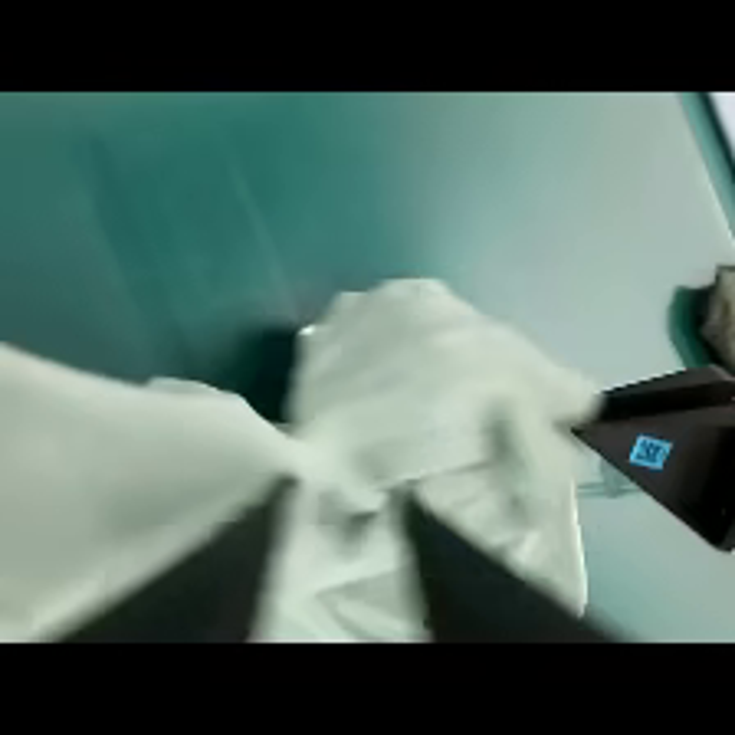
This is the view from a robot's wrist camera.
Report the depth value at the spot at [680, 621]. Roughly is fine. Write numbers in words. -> six hundred fourteen millimetres
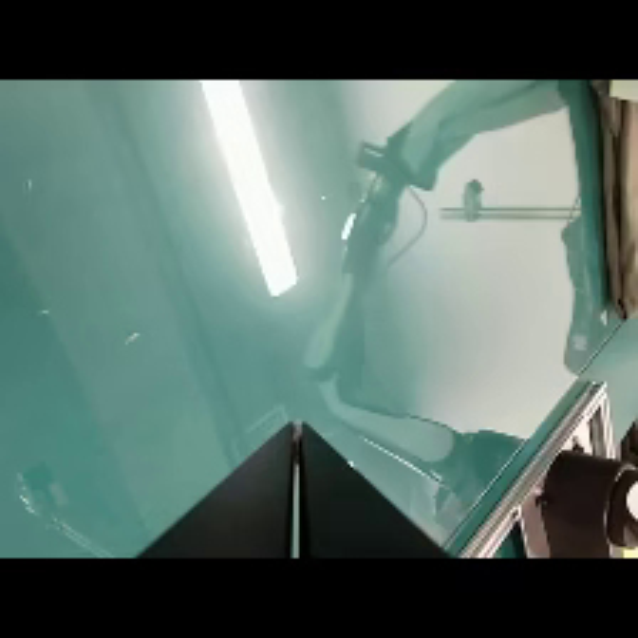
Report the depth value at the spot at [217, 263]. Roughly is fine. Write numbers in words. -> four hundred thirty millimetres
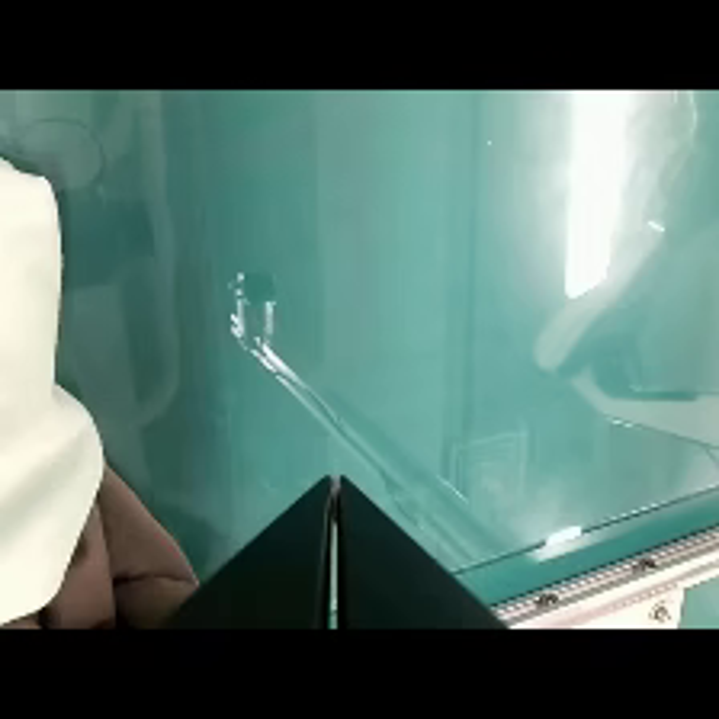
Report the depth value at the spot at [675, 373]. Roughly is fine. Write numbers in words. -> four hundred twenty-one millimetres
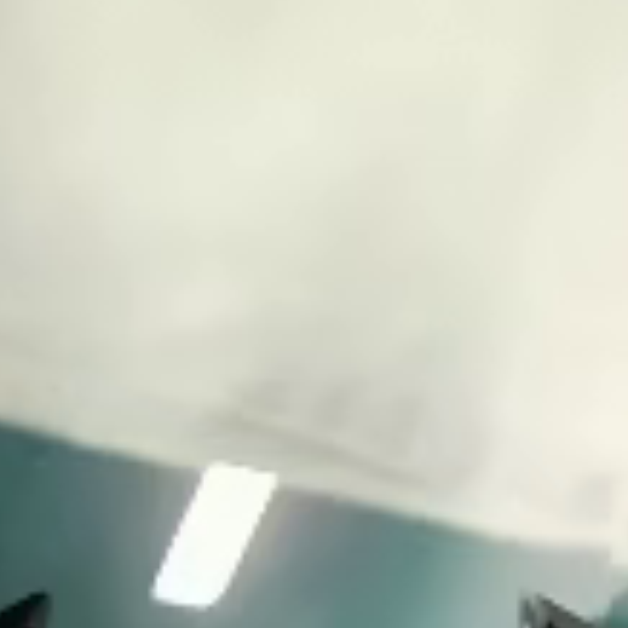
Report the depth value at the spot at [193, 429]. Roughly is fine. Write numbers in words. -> two hundred millimetres
